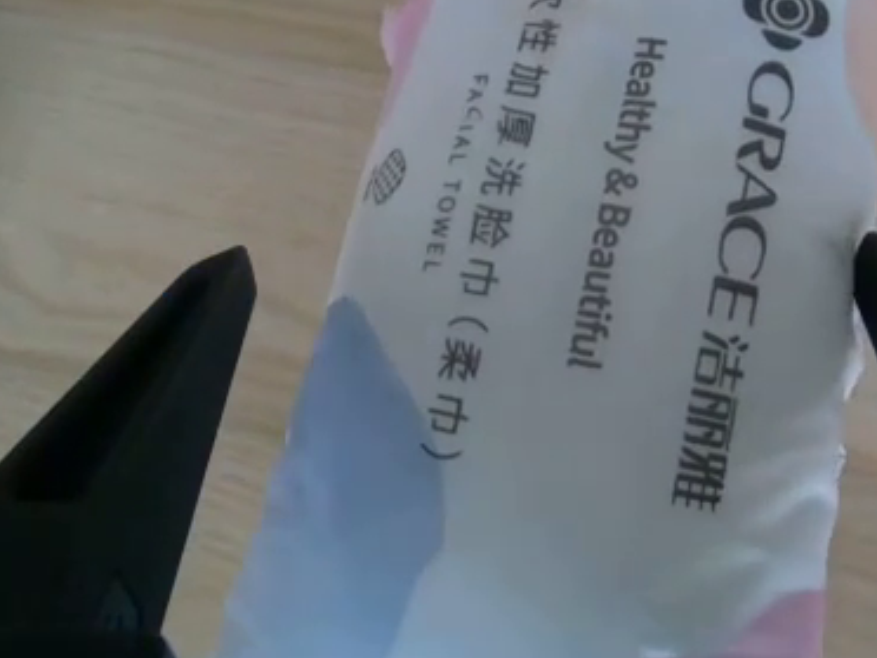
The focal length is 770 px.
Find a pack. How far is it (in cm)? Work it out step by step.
Position in the image: (621, 303)
Edges: (343, 243), (858, 323)
Size in the image = √((858 − 343)² + (323 − 243)²) = 521 px
Actual size ≈ 7.9 cm
Distance = focal length × actual size / size in the image = 770 × 7.9 / 521 = 11.7 cm
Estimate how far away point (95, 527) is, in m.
0.072
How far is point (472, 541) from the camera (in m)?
0.105
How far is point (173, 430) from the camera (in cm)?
9.0
